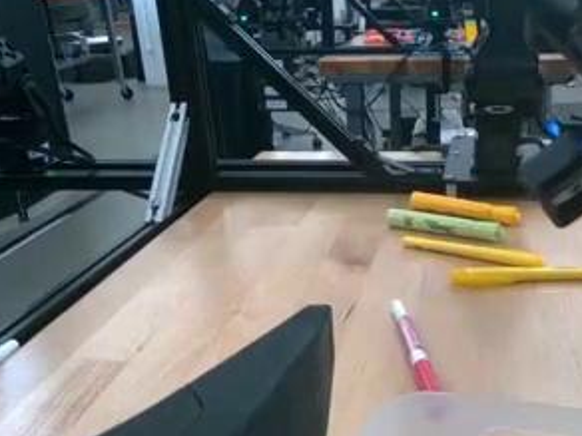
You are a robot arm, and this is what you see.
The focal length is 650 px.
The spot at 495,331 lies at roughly 454 mm from the camera.
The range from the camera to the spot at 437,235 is 628 mm.
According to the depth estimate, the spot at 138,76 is 3833 mm from the camera.
